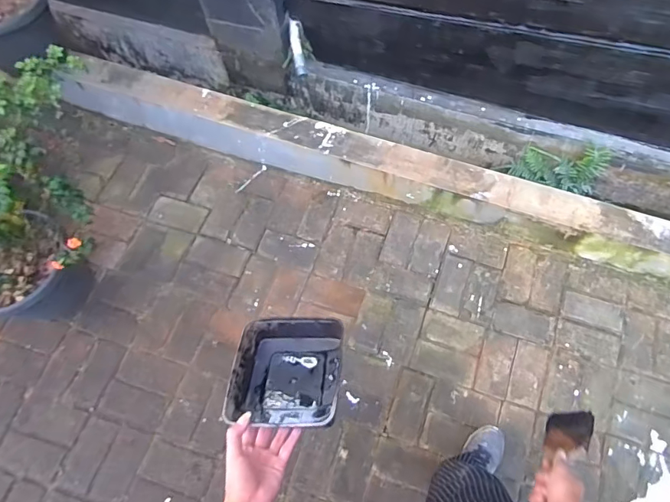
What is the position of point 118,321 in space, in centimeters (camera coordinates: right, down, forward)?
(-71.8, 23.5, 158.7)

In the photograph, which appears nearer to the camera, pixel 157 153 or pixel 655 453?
pixel 655 453

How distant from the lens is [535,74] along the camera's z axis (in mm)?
1535

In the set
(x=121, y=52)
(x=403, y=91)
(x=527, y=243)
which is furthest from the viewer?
(x=121, y=52)

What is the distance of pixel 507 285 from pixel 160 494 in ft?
4.146

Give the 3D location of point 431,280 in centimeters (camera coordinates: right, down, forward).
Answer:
(34.4, 10.4, 157.0)

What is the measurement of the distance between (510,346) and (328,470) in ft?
2.299

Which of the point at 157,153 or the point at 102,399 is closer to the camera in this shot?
the point at 102,399

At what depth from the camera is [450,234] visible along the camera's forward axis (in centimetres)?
162.0

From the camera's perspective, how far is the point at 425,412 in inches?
55.25

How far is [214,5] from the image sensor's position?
1.723m

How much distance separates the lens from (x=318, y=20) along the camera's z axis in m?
1.702

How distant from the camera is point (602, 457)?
1301 millimetres

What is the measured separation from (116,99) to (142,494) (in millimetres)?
1409

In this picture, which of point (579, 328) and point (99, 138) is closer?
point (579, 328)

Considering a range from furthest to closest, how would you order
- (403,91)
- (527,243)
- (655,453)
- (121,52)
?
(121,52) > (403,91) > (527,243) > (655,453)

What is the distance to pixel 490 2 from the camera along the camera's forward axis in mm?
1373

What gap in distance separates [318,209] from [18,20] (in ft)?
4.062

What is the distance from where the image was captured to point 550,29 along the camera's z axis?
1.388 m

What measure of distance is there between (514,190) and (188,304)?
46.43 inches

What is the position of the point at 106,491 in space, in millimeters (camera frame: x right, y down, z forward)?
(-645, 688, 1359)

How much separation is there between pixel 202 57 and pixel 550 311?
179.0 centimetres

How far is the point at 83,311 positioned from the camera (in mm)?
1622
